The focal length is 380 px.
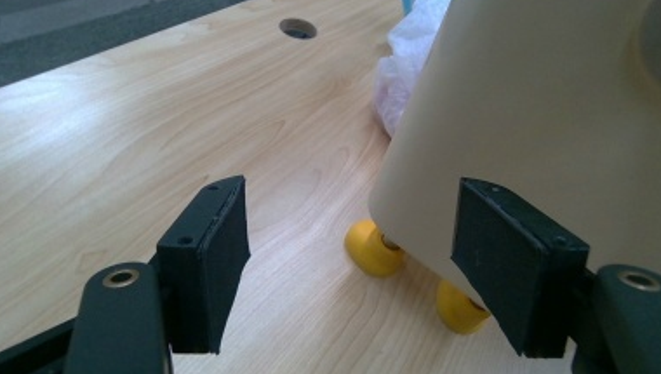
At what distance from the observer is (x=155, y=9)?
1565 millimetres

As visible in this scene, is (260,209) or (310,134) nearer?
(260,209)

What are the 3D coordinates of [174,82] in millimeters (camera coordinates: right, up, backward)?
(-153, 102, -363)

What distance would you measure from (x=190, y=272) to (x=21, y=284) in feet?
0.741

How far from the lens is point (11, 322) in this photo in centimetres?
20.8

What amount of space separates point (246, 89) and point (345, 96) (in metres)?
0.106

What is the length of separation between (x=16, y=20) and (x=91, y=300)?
71.03 inches

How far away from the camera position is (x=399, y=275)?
0.288 metres

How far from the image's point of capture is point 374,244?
10.66 inches

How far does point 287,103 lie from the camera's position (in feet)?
1.250

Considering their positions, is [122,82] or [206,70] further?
[206,70]

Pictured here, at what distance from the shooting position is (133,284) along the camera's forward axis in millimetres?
65

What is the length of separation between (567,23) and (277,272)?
0.218 m

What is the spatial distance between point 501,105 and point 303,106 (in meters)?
0.270

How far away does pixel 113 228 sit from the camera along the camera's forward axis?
257 mm

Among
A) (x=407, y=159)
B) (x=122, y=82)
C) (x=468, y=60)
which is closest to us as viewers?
(x=468, y=60)

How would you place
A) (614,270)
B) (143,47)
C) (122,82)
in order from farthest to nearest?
(143,47), (122,82), (614,270)

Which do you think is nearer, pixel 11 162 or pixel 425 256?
pixel 425 256

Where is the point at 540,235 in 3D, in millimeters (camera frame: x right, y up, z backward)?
(40, -9, -73)

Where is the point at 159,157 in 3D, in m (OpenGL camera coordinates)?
(-0.140, 0.024, -0.303)

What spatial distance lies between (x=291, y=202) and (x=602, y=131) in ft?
0.730

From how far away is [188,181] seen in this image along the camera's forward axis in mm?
295

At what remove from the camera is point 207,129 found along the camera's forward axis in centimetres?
33.4
